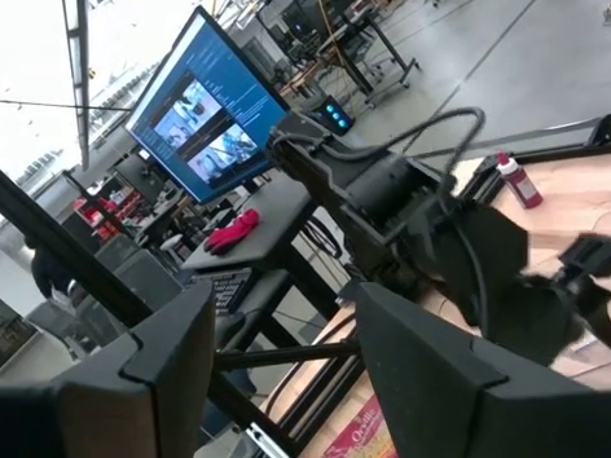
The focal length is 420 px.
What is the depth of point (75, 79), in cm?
384.6
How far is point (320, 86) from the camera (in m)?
5.202
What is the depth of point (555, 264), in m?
0.628
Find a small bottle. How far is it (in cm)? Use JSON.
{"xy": [513, 174], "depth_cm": 73.3}
